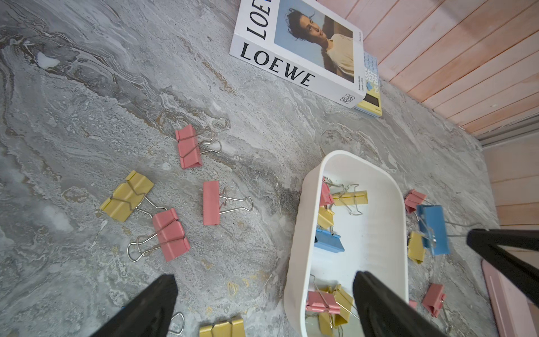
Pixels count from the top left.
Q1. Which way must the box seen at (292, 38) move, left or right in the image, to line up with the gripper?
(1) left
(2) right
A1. (1)

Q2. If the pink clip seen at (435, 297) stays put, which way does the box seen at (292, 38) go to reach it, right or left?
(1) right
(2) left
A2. (1)

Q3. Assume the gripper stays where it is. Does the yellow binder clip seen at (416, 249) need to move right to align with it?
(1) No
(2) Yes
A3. (1)

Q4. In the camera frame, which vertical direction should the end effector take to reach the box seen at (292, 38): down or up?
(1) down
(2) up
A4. (2)

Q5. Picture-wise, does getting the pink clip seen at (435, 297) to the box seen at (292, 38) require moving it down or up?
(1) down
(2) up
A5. (2)

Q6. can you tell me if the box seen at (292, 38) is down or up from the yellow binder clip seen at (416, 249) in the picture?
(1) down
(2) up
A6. (2)

